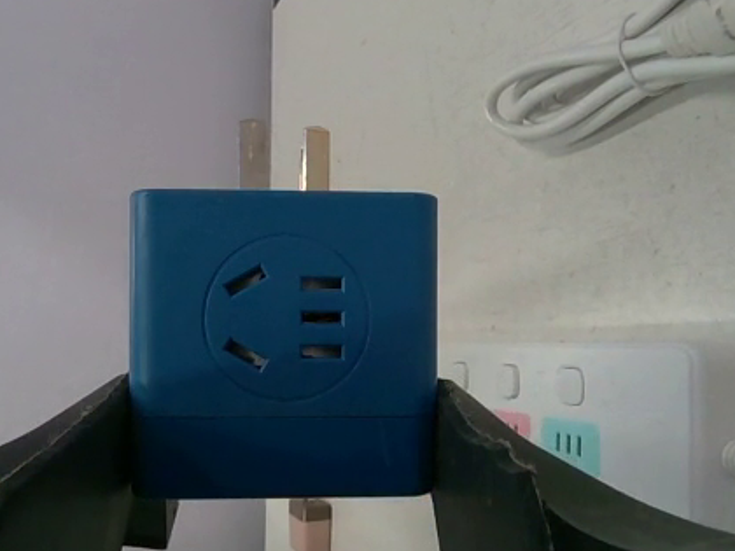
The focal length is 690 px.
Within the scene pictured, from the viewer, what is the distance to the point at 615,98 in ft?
0.96

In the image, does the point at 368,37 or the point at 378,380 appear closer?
the point at 378,380

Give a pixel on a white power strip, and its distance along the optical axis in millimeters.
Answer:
(597, 415), 272 millimeters

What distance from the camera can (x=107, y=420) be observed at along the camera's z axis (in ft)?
0.38

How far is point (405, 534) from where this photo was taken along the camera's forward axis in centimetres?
46.4

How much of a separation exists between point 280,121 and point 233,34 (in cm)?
16.8

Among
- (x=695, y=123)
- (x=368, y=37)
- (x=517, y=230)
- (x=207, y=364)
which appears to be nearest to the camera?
(x=207, y=364)

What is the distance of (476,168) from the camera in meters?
0.42

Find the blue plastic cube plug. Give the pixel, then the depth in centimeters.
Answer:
(282, 345), 12.7 centimeters

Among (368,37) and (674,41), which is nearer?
(674,41)

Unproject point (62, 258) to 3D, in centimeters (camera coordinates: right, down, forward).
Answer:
(-34.3, -2.0, 74.9)

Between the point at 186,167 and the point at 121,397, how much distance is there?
0.73 meters

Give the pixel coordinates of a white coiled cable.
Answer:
(685,21)

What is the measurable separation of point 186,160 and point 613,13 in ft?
1.96

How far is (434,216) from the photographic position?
0.14 metres

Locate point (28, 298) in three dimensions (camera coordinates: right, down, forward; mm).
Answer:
(-373, 25, 729)

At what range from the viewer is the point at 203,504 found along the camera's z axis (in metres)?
0.79

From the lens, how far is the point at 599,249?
32.3 centimetres

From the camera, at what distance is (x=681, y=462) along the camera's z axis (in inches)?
9.28
